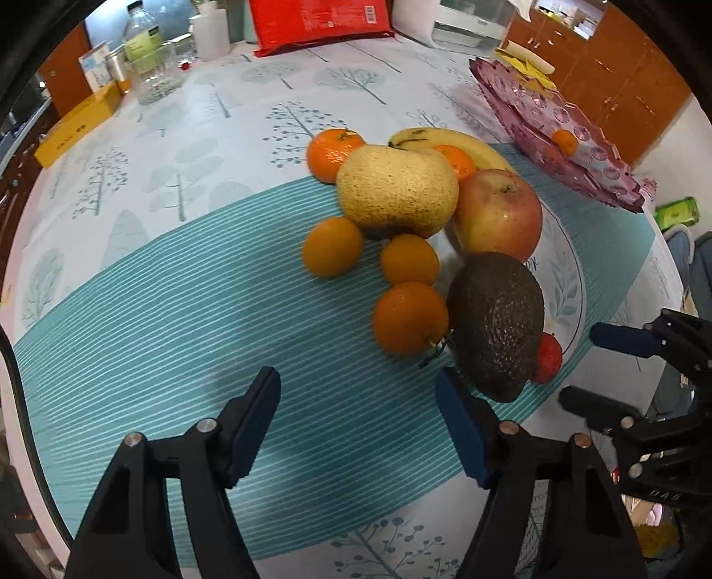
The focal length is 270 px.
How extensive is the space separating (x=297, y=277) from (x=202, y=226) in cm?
8.5

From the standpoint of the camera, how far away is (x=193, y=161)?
0.19 m

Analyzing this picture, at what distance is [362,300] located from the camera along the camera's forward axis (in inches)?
6.45

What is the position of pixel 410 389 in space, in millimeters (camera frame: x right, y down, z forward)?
(32, 50, 149)

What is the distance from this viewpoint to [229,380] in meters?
0.14

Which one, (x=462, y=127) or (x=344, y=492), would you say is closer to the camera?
(x=344, y=492)

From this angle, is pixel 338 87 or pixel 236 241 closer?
pixel 236 241

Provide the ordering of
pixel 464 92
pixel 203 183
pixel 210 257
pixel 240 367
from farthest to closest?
pixel 464 92, pixel 203 183, pixel 210 257, pixel 240 367

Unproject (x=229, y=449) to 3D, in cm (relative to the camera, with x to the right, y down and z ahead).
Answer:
(-3.6, 4.3, 6.5)

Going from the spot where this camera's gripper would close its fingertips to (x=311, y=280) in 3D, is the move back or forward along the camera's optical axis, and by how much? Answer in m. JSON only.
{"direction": "forward", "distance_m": 0.034}

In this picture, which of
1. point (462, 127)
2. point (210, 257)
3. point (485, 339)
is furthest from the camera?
point (462, 127)

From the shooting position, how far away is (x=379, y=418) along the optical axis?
0.14 m

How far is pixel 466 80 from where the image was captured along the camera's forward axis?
315 millimetres

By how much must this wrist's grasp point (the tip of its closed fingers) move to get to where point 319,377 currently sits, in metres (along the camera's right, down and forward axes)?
(-0.019, 0.007, 0.016)

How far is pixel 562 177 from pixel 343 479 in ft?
1.03

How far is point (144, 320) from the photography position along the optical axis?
0.14 m

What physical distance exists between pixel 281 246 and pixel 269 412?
0.11 meters

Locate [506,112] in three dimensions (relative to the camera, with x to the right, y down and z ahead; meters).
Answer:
(0.140, -0.174, 0.178)

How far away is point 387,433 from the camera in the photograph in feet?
0.46

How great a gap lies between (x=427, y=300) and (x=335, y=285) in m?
0.06

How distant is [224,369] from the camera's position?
0.14 m

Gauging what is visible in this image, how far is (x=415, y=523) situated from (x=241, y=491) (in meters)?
0.10

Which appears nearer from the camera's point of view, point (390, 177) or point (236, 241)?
point (390, 177)

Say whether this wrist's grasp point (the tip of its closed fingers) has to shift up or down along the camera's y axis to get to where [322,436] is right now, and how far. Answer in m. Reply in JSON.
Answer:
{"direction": "down", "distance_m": 0.038}

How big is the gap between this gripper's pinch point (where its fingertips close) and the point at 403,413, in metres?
0.04

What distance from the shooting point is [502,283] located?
0.12 m

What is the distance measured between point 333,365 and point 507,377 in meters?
0.09
